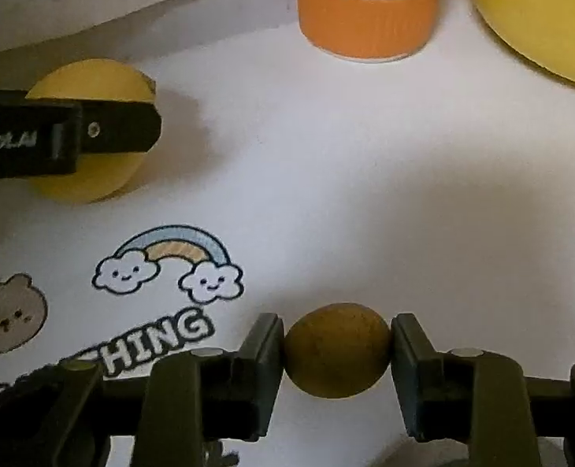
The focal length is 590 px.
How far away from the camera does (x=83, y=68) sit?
0.712ft

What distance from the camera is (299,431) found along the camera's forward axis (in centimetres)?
18.6

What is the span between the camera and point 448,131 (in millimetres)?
281

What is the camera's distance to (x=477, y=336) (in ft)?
0.68

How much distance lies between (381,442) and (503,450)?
0.407 ft

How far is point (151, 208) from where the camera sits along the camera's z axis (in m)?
0.25

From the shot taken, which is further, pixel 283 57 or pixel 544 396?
pixel 283 57

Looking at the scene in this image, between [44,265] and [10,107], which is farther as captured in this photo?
[44,265]

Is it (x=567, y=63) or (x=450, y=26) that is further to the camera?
(x=450, y=26)

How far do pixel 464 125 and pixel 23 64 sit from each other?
23.2cm

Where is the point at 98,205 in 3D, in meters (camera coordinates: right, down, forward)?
(-0.082, -0.011, 0.248)

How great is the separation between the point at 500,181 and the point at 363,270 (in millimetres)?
84

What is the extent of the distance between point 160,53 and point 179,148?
0.258 ft

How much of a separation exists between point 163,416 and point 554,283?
19.2cm

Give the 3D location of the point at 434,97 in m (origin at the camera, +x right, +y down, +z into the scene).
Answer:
(0.077, -0.071, 0.298)

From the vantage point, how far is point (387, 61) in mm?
316

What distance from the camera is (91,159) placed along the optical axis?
21.1 cm

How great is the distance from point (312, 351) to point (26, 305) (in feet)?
0.44

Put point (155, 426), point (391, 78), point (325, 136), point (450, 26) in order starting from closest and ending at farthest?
point (155, 426), point (325, 136), point (391, 78), point (450, 26)

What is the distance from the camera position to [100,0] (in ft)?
0.89

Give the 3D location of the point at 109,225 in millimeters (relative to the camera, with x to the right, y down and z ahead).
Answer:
(-75, -3, 241)

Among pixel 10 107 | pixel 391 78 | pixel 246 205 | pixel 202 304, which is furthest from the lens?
pixel 391 78

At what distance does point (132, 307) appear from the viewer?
0.22 meters
